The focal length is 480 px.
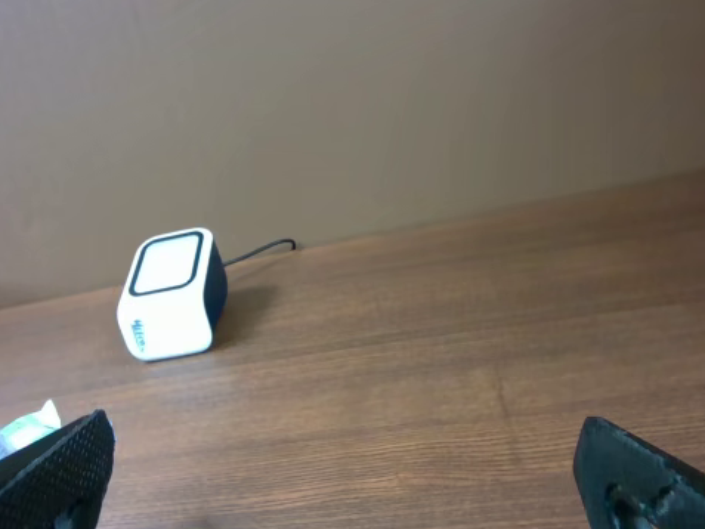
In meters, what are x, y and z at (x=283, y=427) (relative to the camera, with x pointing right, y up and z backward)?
(-0.052, -0.121, -0.355)

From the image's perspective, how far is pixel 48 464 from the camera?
0.074 m

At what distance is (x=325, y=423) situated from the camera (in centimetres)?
35.0

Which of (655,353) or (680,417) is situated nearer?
(680,417)

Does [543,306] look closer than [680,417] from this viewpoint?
No

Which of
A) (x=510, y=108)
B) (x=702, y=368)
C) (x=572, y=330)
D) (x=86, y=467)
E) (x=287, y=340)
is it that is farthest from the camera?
(x=510, y=108)

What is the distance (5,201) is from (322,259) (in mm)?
423

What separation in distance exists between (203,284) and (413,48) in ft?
1.103

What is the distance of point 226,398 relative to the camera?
15.72 inches

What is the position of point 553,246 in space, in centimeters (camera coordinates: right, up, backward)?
(21.0, 1.9, -50.4)

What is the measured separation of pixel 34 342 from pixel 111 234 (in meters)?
0.161

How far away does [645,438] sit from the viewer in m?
0.286

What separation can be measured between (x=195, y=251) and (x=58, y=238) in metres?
0.276

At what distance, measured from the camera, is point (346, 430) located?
34.0 cm

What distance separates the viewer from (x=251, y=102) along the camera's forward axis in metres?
0.552

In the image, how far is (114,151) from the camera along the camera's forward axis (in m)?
0.580

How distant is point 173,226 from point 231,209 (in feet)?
0.274

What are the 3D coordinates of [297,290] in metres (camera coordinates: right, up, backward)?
(-0.062, -0.029, -0.538)

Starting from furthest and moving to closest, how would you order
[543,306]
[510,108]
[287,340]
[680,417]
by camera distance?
[510,108], [287,340], [543,306], [680,417]

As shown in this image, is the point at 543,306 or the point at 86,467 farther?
the point at 543,306

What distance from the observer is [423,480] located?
0.292 meters

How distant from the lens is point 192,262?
481 millimetres

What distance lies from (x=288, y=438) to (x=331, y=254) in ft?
0.945
